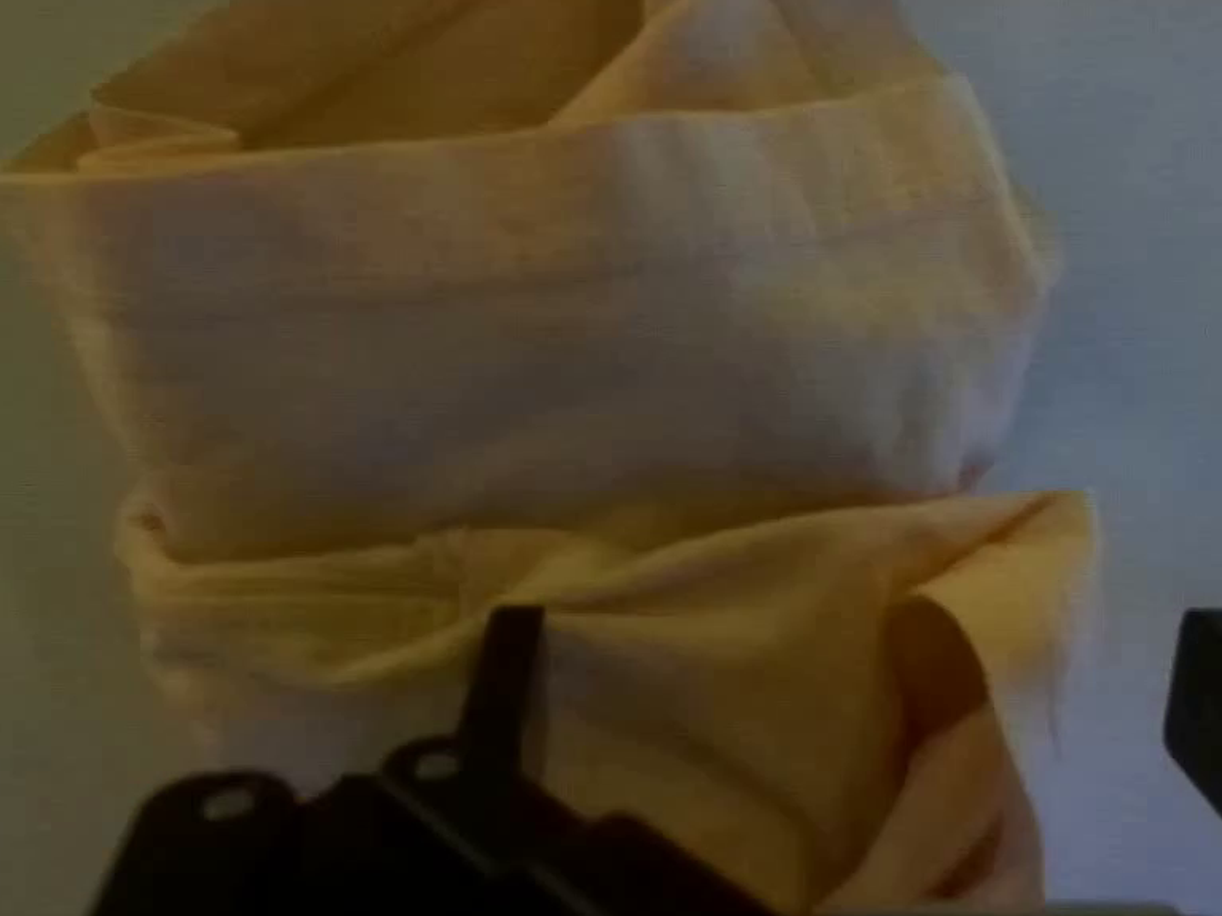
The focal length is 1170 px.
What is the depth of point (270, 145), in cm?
18.0
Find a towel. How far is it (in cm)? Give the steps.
Location: (534, 249)
Edge pixels: (101, 408), (1010, 408)
Apparent span = 1010 − 101 = 909 px
Actual span ≈ 14.5 cm
Depth = focal length × actual span ÷ apparent span = 1170 × 14.5 ÷ 909 = 18.7 cm
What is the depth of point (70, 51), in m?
0.187
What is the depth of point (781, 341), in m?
0.178
